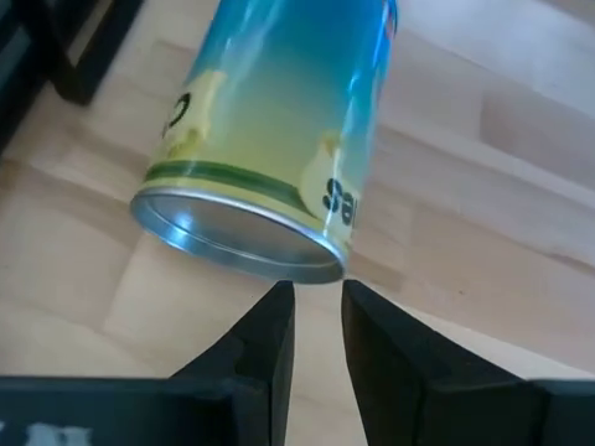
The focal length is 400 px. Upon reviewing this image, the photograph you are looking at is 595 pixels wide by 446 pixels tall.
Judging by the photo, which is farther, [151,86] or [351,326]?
[151,86]

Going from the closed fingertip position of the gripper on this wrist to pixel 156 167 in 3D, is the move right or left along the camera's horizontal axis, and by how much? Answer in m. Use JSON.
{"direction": "left", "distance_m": 0.042}

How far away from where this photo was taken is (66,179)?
14.9 centimetres

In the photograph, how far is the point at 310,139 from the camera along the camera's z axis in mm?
108

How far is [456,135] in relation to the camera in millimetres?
206

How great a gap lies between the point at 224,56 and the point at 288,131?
3.0cm

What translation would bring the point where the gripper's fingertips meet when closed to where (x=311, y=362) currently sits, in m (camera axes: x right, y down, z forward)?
(0.001, 0.034, 0.045)

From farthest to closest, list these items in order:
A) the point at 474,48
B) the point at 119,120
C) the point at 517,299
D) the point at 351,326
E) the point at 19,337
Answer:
the point at 474,48
the point at 517,299
the point at 119,120
the point at 19,337
the point at 351,326

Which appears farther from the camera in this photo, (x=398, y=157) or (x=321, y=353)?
(x=398, y=157)

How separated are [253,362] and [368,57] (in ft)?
0.34

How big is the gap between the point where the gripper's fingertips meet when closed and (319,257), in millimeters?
12

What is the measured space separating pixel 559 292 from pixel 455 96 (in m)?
0.11

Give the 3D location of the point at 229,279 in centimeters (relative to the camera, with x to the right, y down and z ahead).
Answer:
(-2.7, 2.2, 15.6)

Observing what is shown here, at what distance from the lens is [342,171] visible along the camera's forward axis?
4.51 inches

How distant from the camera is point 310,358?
0.15m

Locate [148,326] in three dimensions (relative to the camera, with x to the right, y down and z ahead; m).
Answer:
(-0.055, 0.038, 0.143)

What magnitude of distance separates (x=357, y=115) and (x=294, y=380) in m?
0.10

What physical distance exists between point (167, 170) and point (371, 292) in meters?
0.06

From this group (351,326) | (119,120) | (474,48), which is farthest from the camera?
(474,48)

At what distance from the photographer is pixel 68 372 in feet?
0.43

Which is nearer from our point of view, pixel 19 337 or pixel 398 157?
pixel 19 337

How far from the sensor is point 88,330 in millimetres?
137

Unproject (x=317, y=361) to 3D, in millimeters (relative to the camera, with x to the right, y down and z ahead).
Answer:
(8, 54, 156)

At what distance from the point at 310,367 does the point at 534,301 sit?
0.370 ft

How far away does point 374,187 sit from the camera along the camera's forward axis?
0.18 m

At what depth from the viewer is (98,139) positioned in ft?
0.52

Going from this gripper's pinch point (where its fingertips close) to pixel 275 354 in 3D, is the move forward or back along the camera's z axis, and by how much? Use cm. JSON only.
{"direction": "back", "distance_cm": 4.5}
